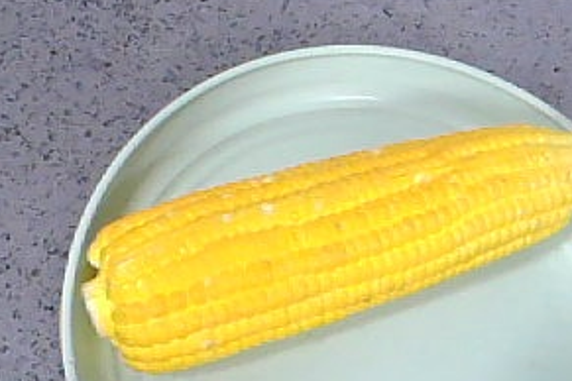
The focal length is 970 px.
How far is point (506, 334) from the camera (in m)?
0.313
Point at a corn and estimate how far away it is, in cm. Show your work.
Position in the image: (217, 272)
Edges: (341, 155), (388, 299)
Apparent size = sqrt((388 - 341)^2 + (299 - 155)^2) = 151 px
True size: about 4.5 cm
Depth = focal length * true size / apparent size = 970 * 4.5 / 151 = 28.9 cm
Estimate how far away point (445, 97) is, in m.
0.338
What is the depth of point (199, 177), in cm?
32.2
